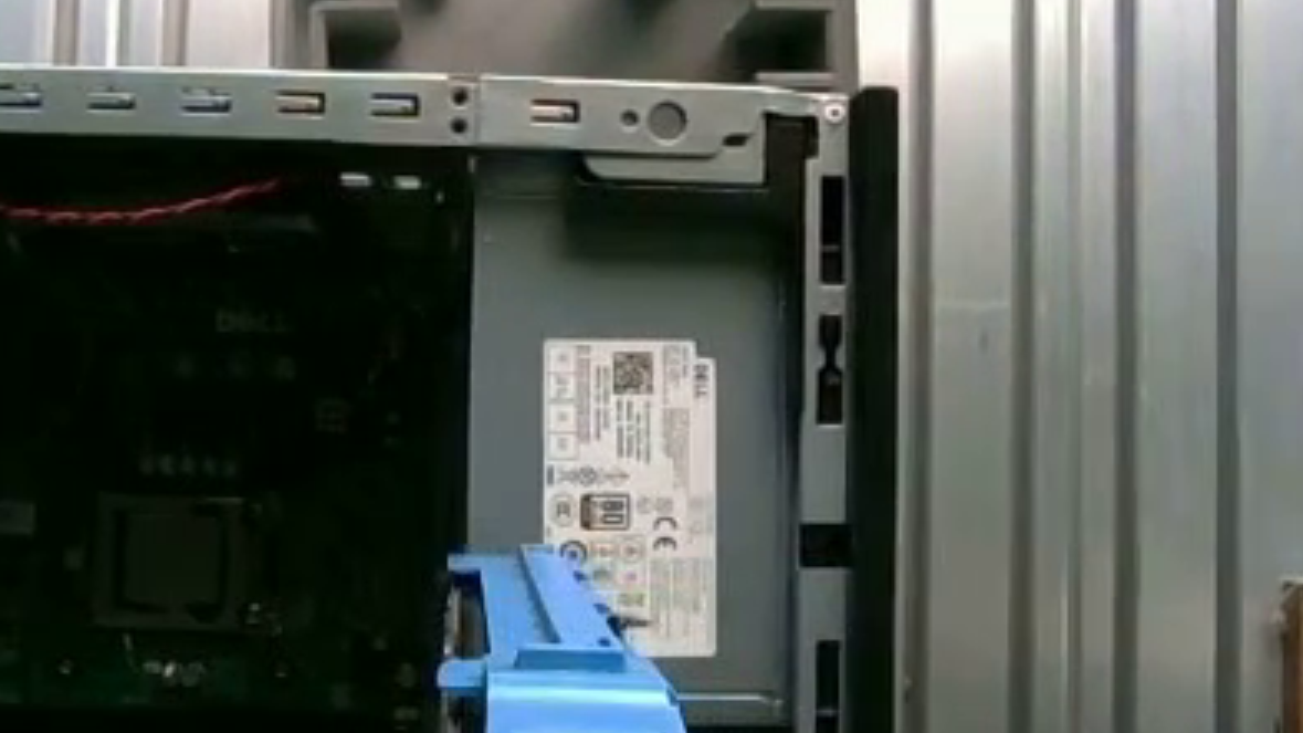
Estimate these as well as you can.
1. Measure the white printed sticker seen at [628, 462] to the grey box seen at [641, 250], straight line.
(A) 3.1 cm
(B) 5.2 cm
B
2. How wide does the hand have to open to take the white printed sticker?
(A) 4.1 cm
(B) 7.4 cm
A
3. How long does the white printed sticker measure from end to end?
(A) 3.3 cm
(B) 6.6 cm
B
4. Could you estimate how far the white printed sticker is from the camera?
(A) 54.3 cm
(B) 18.9 cm
(C) 32.1 cm
C
